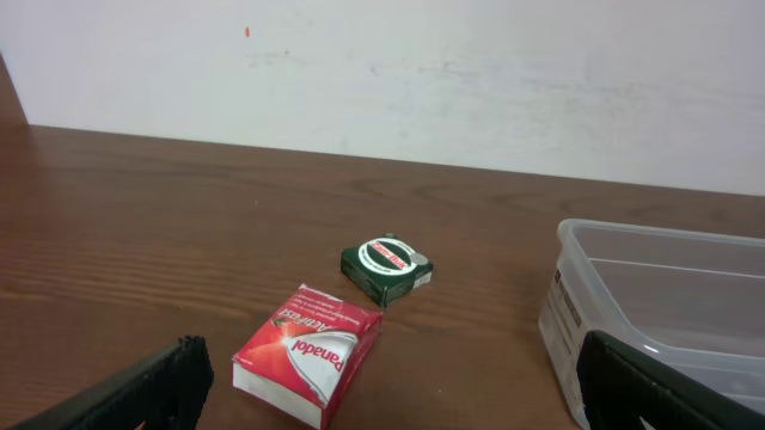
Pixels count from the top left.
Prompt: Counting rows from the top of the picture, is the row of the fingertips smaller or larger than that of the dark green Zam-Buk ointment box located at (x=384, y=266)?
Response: Larger

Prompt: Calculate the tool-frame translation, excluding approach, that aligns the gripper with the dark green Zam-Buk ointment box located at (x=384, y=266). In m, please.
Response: Left 0.001 m, down 0.121 m

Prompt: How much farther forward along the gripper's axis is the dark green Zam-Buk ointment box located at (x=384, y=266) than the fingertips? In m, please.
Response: ~0.222 m

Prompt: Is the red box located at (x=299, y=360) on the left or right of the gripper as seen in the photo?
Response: Left

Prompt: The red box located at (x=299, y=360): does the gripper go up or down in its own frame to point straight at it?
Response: Down

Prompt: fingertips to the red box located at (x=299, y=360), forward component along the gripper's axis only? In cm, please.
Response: ~11.0 cm

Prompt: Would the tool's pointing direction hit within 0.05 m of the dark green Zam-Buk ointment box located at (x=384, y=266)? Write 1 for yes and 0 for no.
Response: 0

